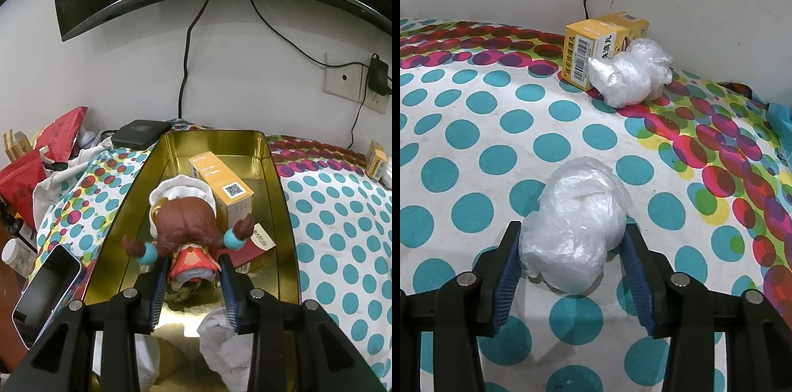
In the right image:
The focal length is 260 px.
How wide is the crumpled plastic bag at pixel [574, 223], so I know how far to open the claw in centimeters? Round it.
Edge to edge, the crumpled plastic bag at pixel [574, 223] spans 4 cm.
Distance of the crumpled plastic bag at pixel [574, 223] relative to the dotted cloth at pixel [447, 173] in centimeters? Round it.
Going straight from the dotted cloth at pixel [447, 173] to the crumpled plastic bag at pixel [574, 223] covers 9 cm.
Okay, the dotted cloth at pixel [447, 173] versus the crumpled plastic bag at pixel [574, 223]: which one's closer to the camera?
In this photo, of the dotted cloth at pixel [447, 173] and the crumpled plastic bag at pixel [574, 223], the one closer to the camera is the crumpled plastic bag.
